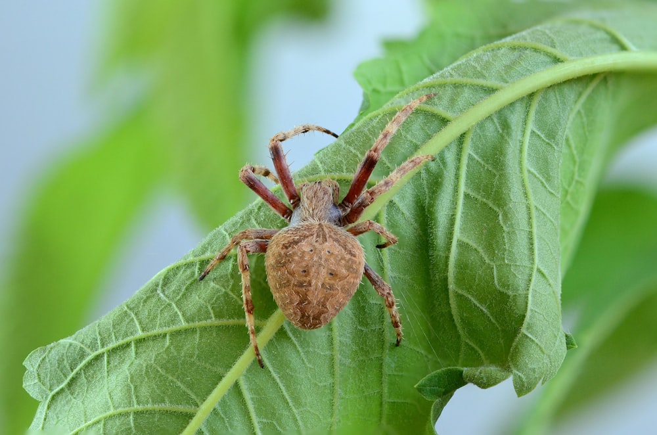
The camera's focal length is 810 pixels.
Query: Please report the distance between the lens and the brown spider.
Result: The depth is 7.9 cm.
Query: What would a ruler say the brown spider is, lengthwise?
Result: About 3.0 cm.
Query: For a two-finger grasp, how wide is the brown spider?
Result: 1.8 cm
